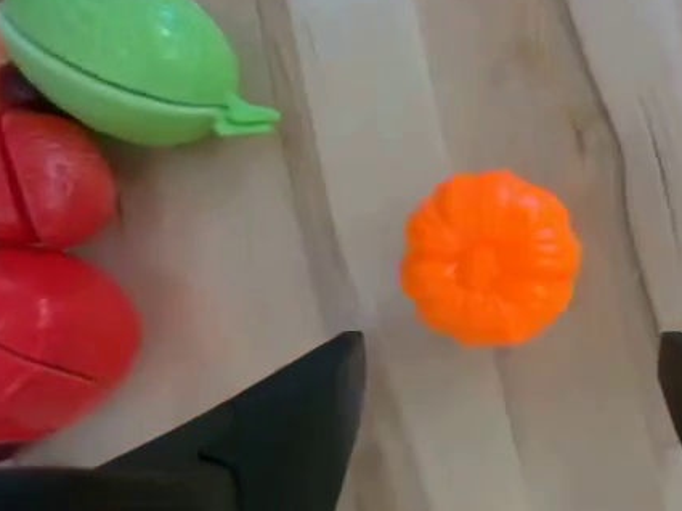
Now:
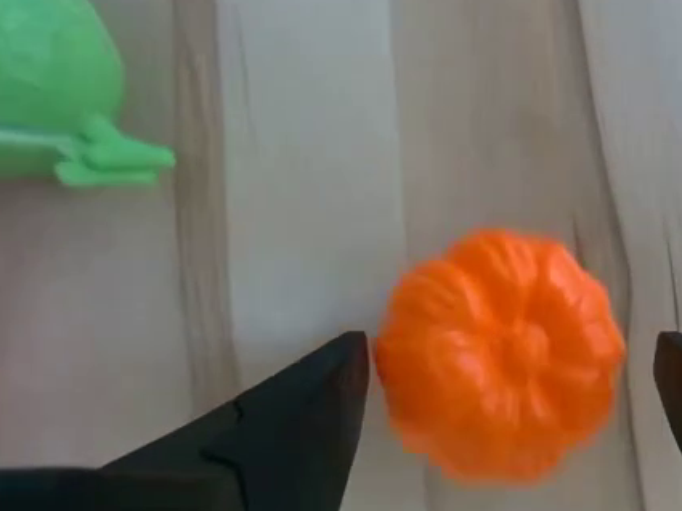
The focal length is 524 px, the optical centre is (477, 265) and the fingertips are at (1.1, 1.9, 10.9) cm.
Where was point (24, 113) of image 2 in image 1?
[191, 93]
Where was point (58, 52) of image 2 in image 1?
[201, 52]
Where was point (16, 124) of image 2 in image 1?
[188, 101]
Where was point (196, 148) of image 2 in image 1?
[291, 106]
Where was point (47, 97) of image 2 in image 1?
[200, 82]
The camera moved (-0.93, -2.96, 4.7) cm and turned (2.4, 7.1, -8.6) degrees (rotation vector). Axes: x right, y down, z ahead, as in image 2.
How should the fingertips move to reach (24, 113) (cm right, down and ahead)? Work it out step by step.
Same point in image 1: (191, 93)
Lens distortion: small
Corrected for the turn = (191, 93) rotated by (-2.4, -7.1, 8.6) degrees = (136, 57)
Shift in x = 136 - 24 = 112 px
Pixels from centre = 136 - 477 = -341 px
Depth = (focal length * move right - pixels from centre * move ahead) / shift = (524 * (-0.93) - (-341) * 4.7) / 112 = (-487.32 - (-1602.7)) / 112 = 1115.38 / 112 = 10.0 cm
Right of the camera = (x - centre x) * depth / focal length = (24 - 477) * 10.0 / 524 = -8.6 cm
Down from the camera = (y - centre y) * depth / focal length = (113 - 265) * 10.0 / 524 = -2.9 cm
Offset = (right, down, depth) - fingertips = (-8.6, -2.9, 10.0) - (1.1, 1.9, 10.9) = (-9.7, -4.8, -0.9) cm
Between the fingers? no
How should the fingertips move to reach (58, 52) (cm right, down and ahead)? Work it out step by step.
Same point in image 1: (201, 52)
Lens distortion: small
Corrected for the turn = (201, 52) rotated by (-2.4, -7.1, 8.6) degrees = (155, 17)
Shift in x = 155 - 58 = 97 px
Pixels from centre = 155 - 477 = -322 px
Depth = (focal length * move right - pixels from centre * move ahead) / shift = (524 * (-0.93) - (-322) * 4.7) / 97 = (-487.32 - (-1513.4)) / 97 = 1026.08 / 97 = 10.6 cm
Right of the camera = (x - centre x) * depth / focal length = (58 - 477) * 10.6 / 524 = -8.5 cm
Down from the camera = (y - centre y) * depth / focal length = (52 - 265) * 10.6 / 524 = -4.3 cm
Offset = (right, down, depth) - fingertips = (-8.5, -4.3, 10.6) - (1.1, 1.9, 10.9) = (-9.6, -6.2, -0.3) cm
Between the fingers? no
